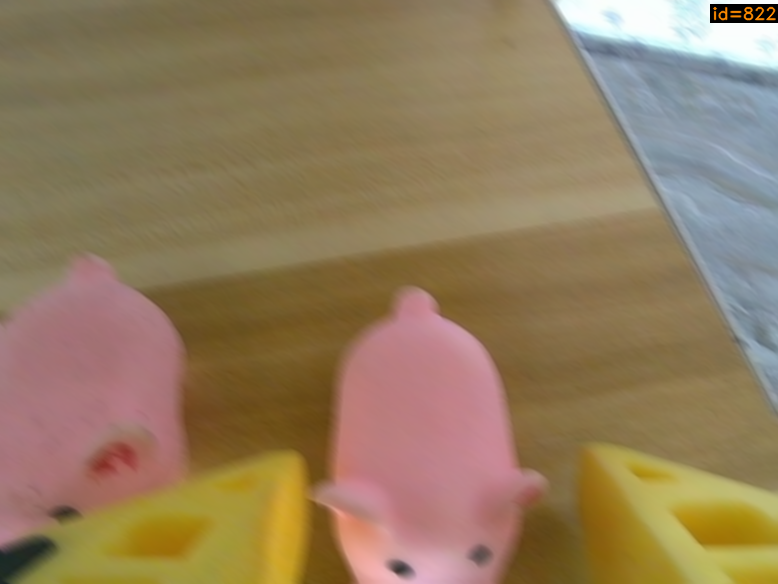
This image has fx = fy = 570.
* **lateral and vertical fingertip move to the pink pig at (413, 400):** 0.5 centimetres left, 1.7 centimetres up.
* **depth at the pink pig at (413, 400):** 8.6 centimetres.
